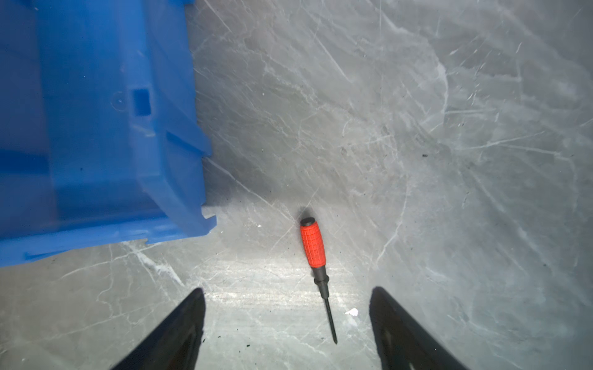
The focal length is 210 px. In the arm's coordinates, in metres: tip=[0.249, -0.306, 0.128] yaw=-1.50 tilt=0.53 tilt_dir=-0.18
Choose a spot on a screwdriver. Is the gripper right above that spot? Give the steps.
Screwdriver: at (309, 228)
Where the gripper would land: (274, 242)
Error right in the image: about 0.032 m
Error up in the image: about 0.016 m
Image right, in the arm's axes = (cos(yaw), sin(yaw)) = (cos(-1.50), sin(-1.50)) = (0.071, -0.997)
Image up, in the arm's axes = (-sin(yaw), cos(yaw)) = (0.997, 0.071)
Move = error right * image right + error up * image up = 0.032 * (0.071, -0.997) + 0.016 * (0.997, 0.071) = (0.018, -0.031) m
Goal = tip + move = (0.249, -0.306) + (0.018, -0.031) = (0.267, -0.337) m
Length of the move = sqrt(0.018^2 + (-0.031)^2) = 0.036 m
Lined up (within 0.02 m)? 0.036 >= 0.02, so no
